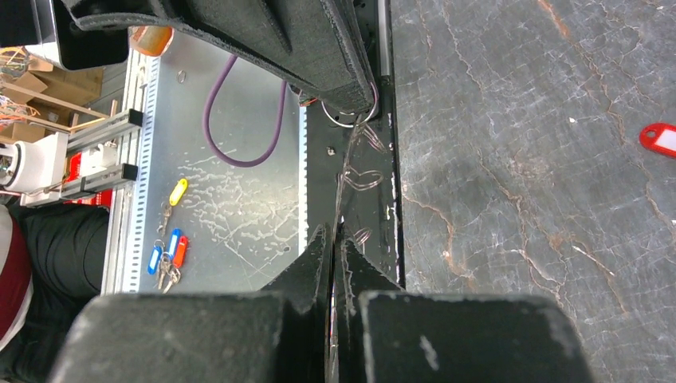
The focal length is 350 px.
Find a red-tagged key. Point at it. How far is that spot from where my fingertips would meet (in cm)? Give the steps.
Where the fingertips would meet: pixel (332, 231), depth ≈ 15.0 cm
Red-tagged key: pixel (658, 133), depth ≈ 26.4 cm
Forward = object depth - fingertip depth = 26.4 - 15.0 = 11.4 cm
Right of the fingertips ≈ 25.0 cm
Down from the fingertips ≈ -6.2 cm
Straight-line distance = √(forward² + right² + down²) = √(11.4² + 25.0² + (-6.2)²) = 28.2 cm
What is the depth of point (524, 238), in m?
0.301
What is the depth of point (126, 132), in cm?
66.8
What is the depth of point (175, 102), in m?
0.609
